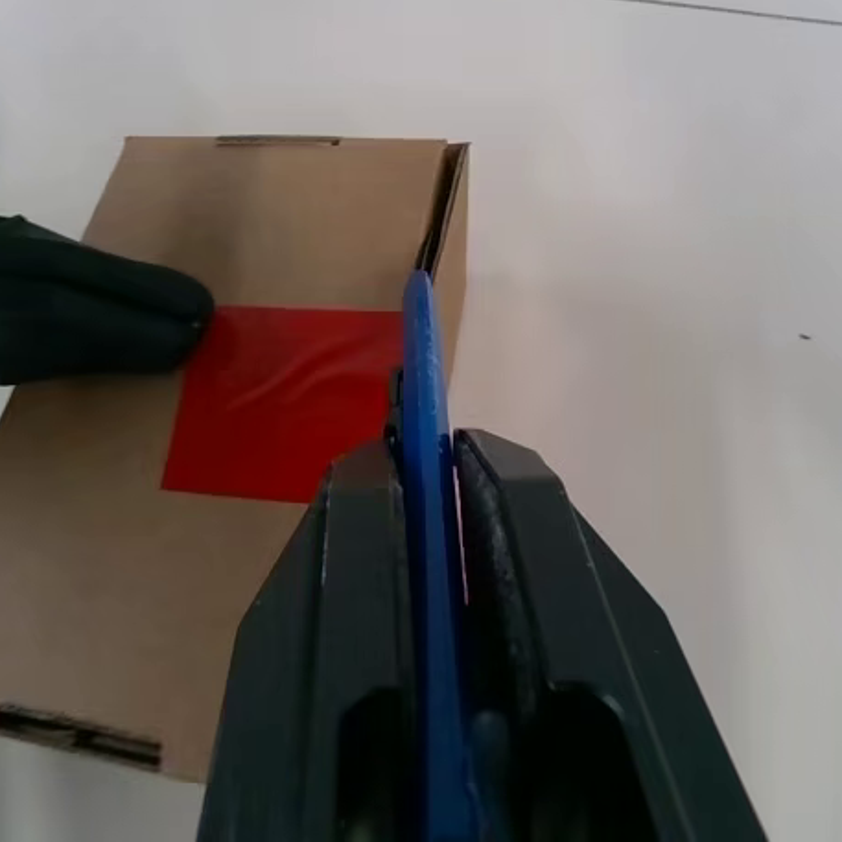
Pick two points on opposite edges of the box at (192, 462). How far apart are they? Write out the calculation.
Actual span ~ 14.4 cm
Edge pixels: (64, 747), (340, 138)
Span in pixels = sqrt((340 - 64)**2 + (747 - 138)**2) = 669 px
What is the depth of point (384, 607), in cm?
6.2
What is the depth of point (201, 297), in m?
0.156
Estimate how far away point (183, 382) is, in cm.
15.6
